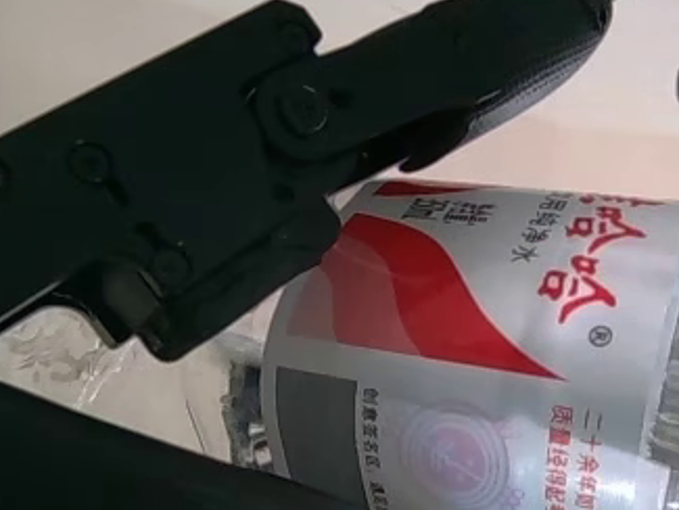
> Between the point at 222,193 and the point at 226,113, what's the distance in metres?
My estimate is 0.009 m.
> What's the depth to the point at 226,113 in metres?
I'd estimate 0.087 m.
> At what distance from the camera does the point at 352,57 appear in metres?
It's about 0.092 m away.
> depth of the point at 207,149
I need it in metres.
I'd say 0.085 m.
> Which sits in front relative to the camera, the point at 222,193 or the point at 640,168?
The point at 222,193 sits closer.
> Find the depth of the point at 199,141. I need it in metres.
Estimated at 0.085 m.
